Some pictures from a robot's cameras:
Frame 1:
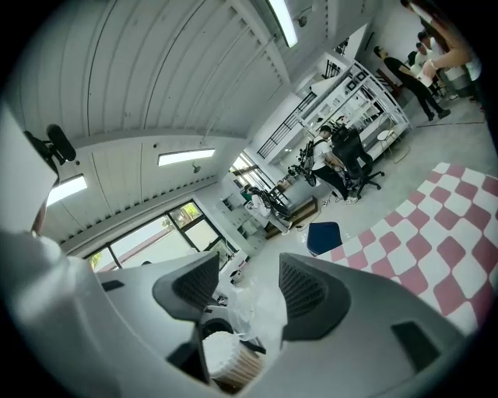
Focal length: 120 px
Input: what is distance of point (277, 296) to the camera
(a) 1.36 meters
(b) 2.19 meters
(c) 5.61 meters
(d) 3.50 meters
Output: a
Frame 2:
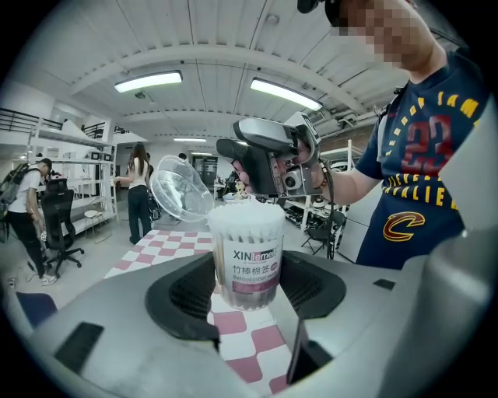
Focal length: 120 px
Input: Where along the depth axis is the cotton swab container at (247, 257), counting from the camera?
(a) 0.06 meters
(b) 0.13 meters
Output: a
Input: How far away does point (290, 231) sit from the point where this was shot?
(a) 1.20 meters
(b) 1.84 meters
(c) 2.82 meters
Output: c
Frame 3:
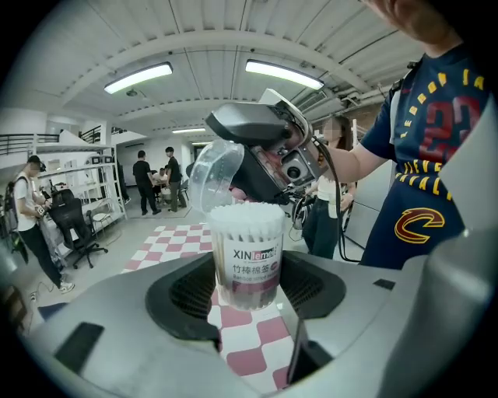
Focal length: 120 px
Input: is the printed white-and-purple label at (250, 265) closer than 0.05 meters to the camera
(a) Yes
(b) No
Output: b
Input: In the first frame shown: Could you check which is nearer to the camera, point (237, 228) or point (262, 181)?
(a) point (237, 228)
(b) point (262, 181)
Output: a
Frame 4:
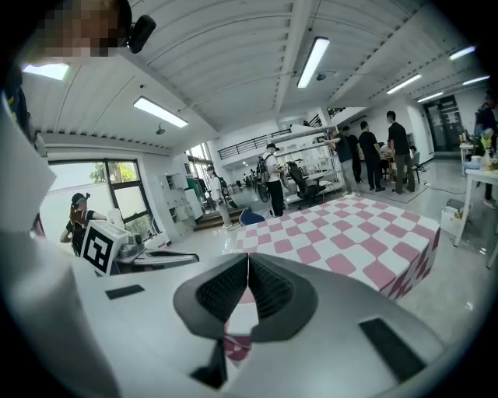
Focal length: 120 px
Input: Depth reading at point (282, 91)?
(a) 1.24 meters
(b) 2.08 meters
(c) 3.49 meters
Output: b
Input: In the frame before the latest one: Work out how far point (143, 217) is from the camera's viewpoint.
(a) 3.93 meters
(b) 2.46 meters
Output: b
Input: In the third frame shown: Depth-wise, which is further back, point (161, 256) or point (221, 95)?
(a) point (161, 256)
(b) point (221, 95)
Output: b
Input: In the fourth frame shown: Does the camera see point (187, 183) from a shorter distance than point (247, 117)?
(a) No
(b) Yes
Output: a
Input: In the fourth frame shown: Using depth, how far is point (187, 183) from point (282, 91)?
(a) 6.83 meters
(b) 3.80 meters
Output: b
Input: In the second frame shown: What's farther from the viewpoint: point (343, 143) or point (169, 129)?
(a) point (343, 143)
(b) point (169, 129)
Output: b
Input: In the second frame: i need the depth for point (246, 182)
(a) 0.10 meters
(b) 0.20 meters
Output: b
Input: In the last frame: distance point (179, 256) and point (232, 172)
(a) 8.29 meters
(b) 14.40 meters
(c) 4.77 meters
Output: c
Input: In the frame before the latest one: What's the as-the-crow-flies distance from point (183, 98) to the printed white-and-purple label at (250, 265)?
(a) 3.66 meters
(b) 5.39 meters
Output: a
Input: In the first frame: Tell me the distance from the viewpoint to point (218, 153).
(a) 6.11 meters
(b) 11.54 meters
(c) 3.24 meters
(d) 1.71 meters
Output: c
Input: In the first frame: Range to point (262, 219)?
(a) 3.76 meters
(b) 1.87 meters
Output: a
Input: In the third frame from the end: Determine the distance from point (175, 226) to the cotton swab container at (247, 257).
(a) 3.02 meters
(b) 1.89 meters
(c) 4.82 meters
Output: a
